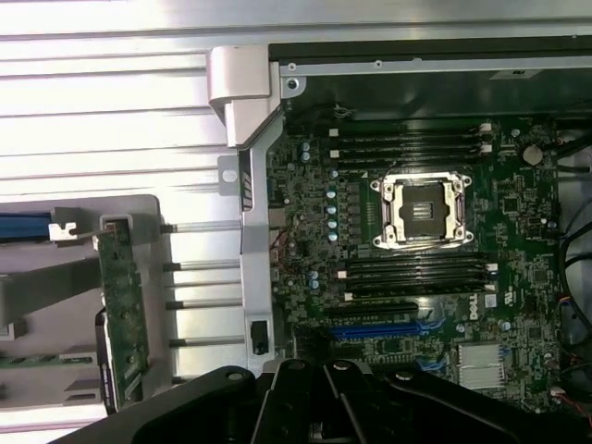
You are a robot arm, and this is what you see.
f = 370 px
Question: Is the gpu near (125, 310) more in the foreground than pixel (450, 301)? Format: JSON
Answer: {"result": true}

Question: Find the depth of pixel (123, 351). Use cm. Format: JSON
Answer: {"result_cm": 30.9}

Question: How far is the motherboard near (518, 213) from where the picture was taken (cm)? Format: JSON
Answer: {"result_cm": 36.5}

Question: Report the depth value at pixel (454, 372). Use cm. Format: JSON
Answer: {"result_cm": 36.7}

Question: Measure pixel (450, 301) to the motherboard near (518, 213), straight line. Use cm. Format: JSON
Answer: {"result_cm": 11.3}

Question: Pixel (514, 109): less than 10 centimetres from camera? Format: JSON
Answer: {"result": false}

